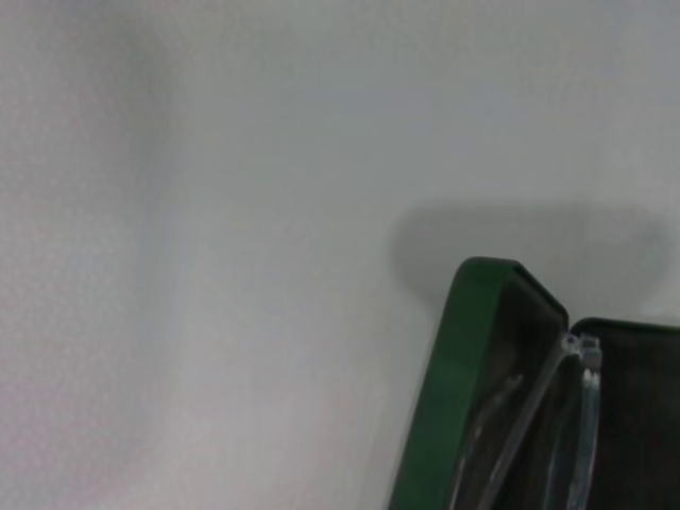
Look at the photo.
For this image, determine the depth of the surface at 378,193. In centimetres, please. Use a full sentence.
The distance between the lens and the surface at 378,193 is 22.8 centimetres.
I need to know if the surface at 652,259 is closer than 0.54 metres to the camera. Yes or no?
Yes.
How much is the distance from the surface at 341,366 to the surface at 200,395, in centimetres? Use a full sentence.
The real-world distance between the surface at 341,366 and the surface at 200,395 is approximately 4.7 centimetres.
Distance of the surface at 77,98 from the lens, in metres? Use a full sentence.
The camera sees the surface at 77,98 at a depth of 0.209 metres.
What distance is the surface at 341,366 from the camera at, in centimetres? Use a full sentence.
The distance from the camera to the surface at 341,366 is 21.7 centimetres.
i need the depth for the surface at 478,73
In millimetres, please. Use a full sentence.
In camera coordinates, the surface at 478,73 has a depth of 243 millimetres.
